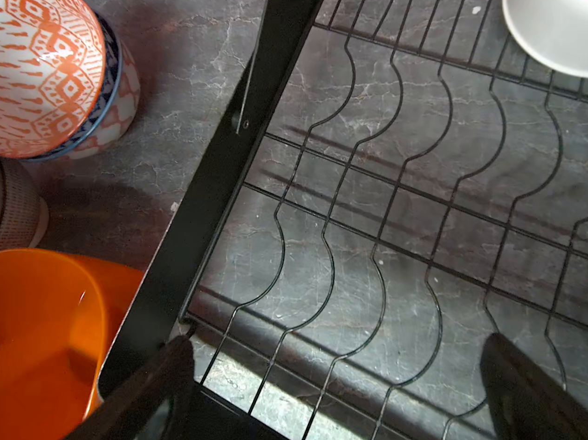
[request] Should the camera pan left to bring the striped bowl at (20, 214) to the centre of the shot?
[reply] Yes
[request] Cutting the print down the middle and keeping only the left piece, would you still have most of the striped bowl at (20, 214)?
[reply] Yes
